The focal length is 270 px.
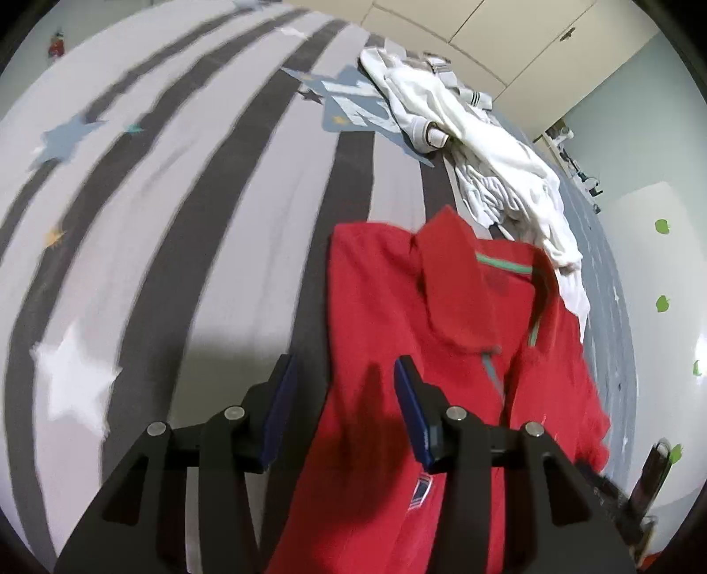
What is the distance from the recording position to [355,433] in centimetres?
13.5

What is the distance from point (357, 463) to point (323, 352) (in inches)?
2.76

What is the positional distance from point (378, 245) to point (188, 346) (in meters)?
0.14

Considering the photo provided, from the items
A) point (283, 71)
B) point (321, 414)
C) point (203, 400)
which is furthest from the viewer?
point (283, 71)

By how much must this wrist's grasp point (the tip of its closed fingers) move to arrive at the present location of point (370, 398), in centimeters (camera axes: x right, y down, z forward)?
(1.4, 3.0, 1.5)

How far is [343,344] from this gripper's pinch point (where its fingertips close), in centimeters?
2.7

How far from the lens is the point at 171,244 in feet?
0.47

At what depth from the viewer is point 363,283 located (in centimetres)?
17.4

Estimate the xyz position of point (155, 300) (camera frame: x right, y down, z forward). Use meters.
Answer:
(-0.111, 0.008, 0.128)

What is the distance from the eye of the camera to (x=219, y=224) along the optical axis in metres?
0.16

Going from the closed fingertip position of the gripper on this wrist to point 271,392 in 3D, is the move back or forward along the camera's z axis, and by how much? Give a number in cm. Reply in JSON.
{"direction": "back", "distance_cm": 4.4}

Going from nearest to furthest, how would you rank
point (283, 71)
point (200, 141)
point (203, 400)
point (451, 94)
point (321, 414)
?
point (203, 400) → point (321, 414) → point (200, 141) → point (283, 71) → point (451, 94)

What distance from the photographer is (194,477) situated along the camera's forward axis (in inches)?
4.02

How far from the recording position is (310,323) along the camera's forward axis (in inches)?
6.38

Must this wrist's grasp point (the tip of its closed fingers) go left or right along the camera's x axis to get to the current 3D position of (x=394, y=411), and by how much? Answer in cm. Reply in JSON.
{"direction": "right", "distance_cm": 2.8}

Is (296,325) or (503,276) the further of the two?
(503,276)

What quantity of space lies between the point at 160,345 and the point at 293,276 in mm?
93

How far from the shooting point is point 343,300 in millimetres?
167

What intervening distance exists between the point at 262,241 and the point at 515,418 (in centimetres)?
26.2

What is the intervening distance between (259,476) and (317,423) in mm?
48

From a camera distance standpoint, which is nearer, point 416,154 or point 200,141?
point 200,141

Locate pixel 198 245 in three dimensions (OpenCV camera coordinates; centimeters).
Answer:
(-9.3, -2.6, 15.0)

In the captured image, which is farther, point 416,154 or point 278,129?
point 416,154

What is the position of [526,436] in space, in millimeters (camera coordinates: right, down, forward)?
(56, 47, 60)

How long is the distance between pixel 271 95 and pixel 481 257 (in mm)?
271

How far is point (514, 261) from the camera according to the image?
0.836 ft

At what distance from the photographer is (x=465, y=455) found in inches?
2.20
